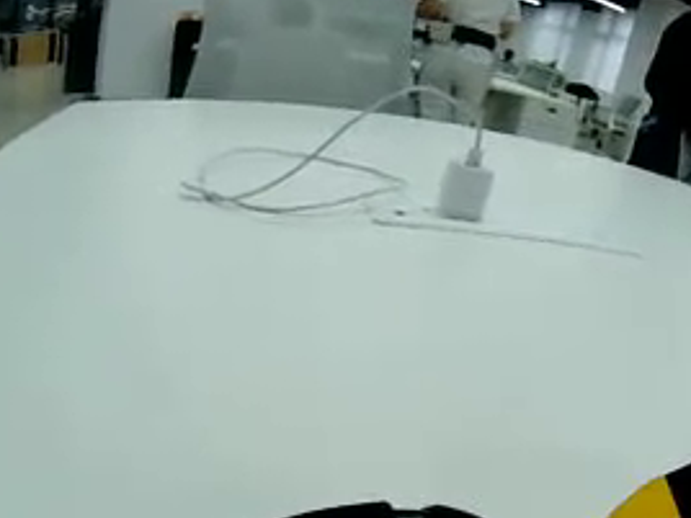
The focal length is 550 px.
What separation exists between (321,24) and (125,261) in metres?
0.902

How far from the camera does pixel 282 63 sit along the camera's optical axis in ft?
3.611

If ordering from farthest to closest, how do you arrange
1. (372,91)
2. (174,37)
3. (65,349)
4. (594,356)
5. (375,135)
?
(174,37)
(372,91)
(375,135)
(594,356)
(65,349)

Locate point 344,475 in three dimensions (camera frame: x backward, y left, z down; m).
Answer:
(-0.209, 0.002, 0.087)

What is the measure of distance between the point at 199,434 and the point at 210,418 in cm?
1.1

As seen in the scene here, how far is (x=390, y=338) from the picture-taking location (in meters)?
0.311

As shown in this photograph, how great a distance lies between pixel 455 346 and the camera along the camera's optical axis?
31.2cm

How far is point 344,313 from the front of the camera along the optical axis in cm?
33.2

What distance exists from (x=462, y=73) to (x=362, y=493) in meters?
2.356

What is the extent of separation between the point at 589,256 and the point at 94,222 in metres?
0.456

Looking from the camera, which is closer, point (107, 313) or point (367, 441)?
point (367, 441)

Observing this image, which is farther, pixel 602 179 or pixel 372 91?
pixel 372 91

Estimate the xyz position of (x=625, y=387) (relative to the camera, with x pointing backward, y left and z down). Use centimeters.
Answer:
(-29.5, -17.0, 7.5)

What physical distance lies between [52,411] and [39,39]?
5.515 meters

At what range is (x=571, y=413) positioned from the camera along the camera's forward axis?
0.265 meters

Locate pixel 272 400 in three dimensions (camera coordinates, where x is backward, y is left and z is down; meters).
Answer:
(-0.248, 0.035, 0.065)

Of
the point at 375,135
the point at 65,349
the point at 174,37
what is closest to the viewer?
the point at 65,349

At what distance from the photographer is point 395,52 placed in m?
1.163

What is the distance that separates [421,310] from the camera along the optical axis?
34.6 cm

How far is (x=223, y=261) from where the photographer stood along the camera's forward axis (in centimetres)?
37.5

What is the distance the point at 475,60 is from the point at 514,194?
6.042ft

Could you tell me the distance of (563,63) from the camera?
5.920 metres

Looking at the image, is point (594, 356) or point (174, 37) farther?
point (174, 37)
